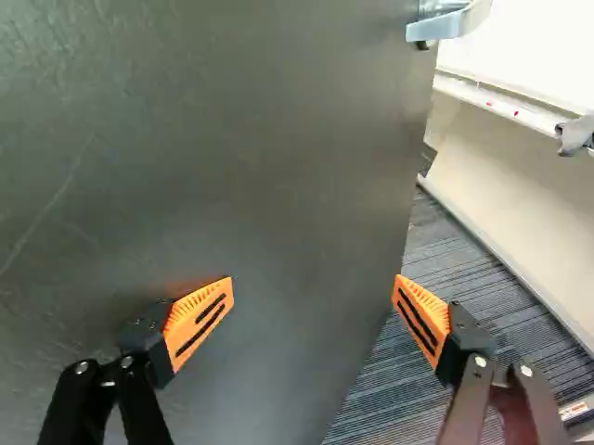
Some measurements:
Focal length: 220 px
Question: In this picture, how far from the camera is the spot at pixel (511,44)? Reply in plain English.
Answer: Roughly 63.9 cm.

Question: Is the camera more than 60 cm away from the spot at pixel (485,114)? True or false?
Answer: true

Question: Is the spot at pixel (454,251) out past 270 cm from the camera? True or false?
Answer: false

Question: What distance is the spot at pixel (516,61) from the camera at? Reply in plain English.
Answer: Roughly 64.3 cm.

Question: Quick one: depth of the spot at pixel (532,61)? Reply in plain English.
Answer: That's 59.9 cm.

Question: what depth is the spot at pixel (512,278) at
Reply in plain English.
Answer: Around 98.4 cm.

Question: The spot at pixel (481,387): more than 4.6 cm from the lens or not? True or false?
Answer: true

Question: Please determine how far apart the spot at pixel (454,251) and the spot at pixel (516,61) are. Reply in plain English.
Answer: About 79.7 cm apart.

